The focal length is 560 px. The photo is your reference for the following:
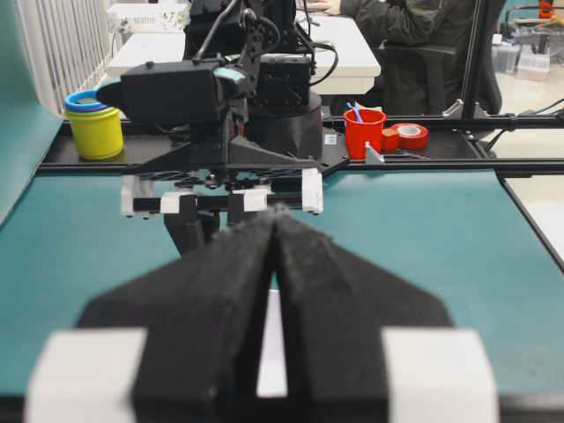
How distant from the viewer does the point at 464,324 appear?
0.519 meters

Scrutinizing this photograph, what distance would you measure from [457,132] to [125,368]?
3.095ft

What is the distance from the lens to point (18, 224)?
681 mm

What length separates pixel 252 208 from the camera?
38.1cm

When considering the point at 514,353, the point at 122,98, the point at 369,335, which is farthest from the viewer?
the point at 514,353

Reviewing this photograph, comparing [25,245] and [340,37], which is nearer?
[25,245]

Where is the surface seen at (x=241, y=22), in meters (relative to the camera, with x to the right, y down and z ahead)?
(-0.025, -0.150, 0.452)

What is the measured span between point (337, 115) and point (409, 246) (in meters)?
0.509

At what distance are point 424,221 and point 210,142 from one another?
37.0 cm

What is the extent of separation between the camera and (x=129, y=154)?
2.794ft

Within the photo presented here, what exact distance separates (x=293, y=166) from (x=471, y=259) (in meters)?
0.303

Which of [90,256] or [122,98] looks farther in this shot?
[90,256]

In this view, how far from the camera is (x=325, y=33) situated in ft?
5.118

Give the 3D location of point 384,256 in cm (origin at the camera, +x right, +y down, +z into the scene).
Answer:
(12.3, 5.3, 61.3)

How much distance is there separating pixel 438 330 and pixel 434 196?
2.257 feet

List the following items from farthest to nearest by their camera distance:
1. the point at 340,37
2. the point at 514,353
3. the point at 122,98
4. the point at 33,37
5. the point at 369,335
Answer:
the point at 340,37
the point at 33,37
the point at 514,353
the point at 122,98
the point at 369,335

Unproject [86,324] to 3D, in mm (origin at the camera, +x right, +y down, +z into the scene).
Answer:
(-22, 14, 66)

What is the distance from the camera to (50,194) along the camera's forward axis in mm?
744

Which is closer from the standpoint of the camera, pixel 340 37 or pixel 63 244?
pixel 63 244

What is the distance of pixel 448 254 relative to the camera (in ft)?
2.017

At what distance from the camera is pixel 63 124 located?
920 millimetres

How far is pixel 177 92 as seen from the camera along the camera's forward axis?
1.156 feet

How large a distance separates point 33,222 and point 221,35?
1.223ft
